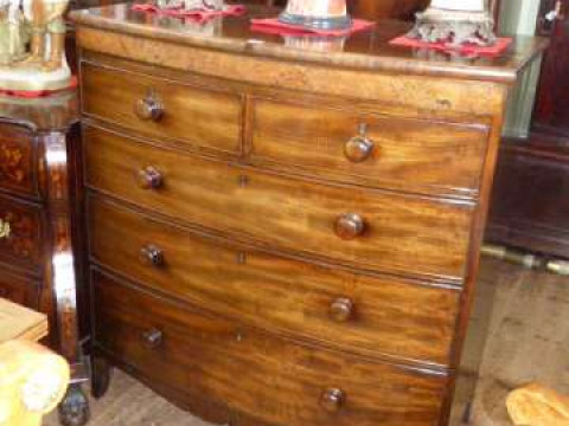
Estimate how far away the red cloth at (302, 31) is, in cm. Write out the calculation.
Endpoints: (249, 24), (372, 27)
True size ≈ 24.3 cm
Apparent size = √((372 - 249)² + (27 - 24)²) = 123 px
Focal length ≈ 730 px
Distance from the camera = focal length × true size / apparent size = 730 × 24.3 / 123 = 144.2 cm
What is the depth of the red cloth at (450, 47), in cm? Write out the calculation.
Endpoints: (389, 42), (511, 44)
True size ≈ 21.8 cm
Apparent size = √((511 - 389)² + (44 - 42)²) = 122 px
Distance from the camera = focal length × true size / apparent size = 730 × 21.8 / 122 = 130.4 cm
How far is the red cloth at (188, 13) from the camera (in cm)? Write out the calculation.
Endpoints: (132, 10), (245, 11)
True size ≈ 24.2 cm
Apparent size = √((245 - 132)² + (11 - 10)²) = 113 px
Distance from the camera = focal length × true size / apparent size = 730 × 24.2 / 113 = 156.3 cm
